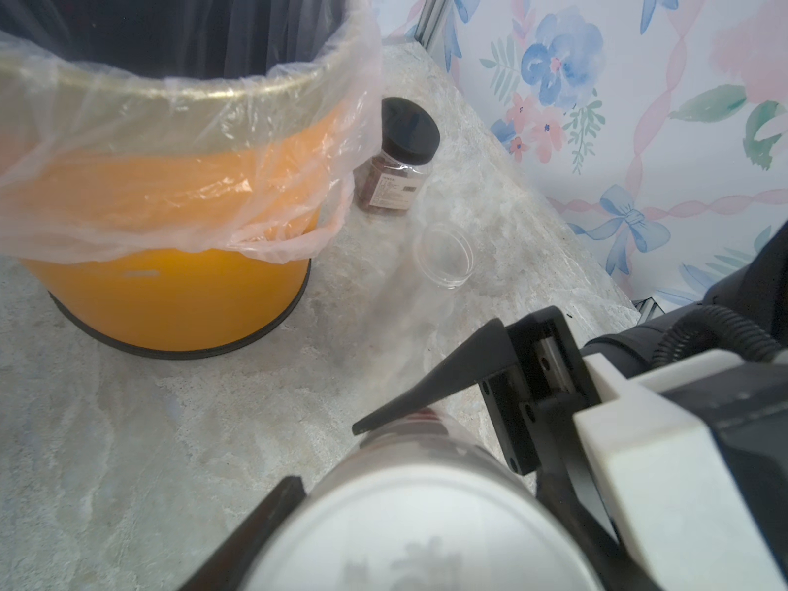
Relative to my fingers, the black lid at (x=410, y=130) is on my left.
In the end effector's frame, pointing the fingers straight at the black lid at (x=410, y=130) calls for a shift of 1.4 cm to the left and 8.0 cm up.
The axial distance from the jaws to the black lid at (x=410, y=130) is 37.4 cm.
